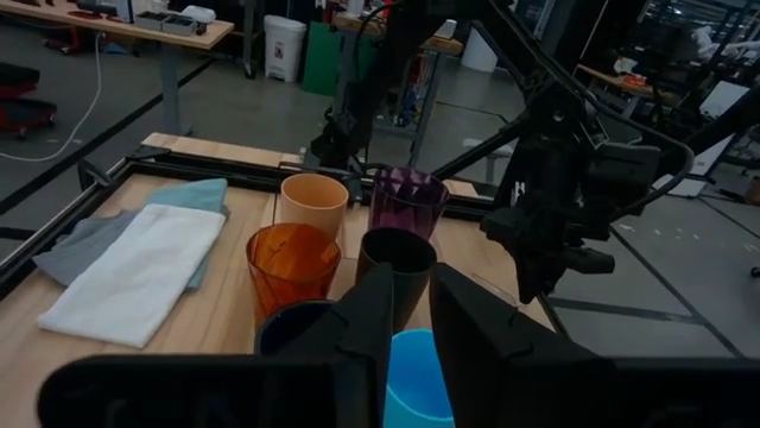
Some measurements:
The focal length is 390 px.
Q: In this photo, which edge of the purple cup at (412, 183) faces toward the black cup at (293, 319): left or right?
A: left
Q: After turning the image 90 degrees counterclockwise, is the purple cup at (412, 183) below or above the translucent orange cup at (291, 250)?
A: above
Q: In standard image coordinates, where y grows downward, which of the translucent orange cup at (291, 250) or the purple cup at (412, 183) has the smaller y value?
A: the purple cup
